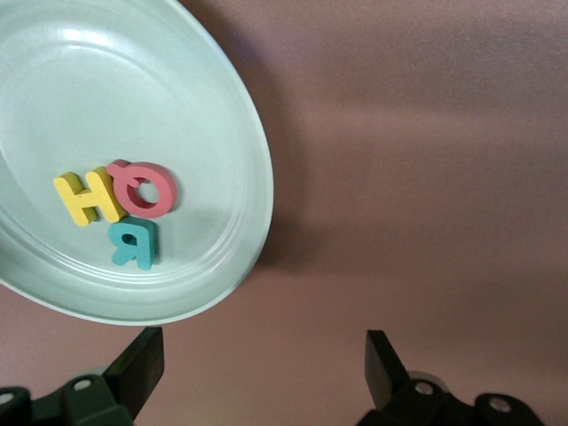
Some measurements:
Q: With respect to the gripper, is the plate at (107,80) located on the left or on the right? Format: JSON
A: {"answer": "left"}
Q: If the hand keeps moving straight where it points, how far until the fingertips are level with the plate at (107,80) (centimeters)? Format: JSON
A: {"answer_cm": 1.6}
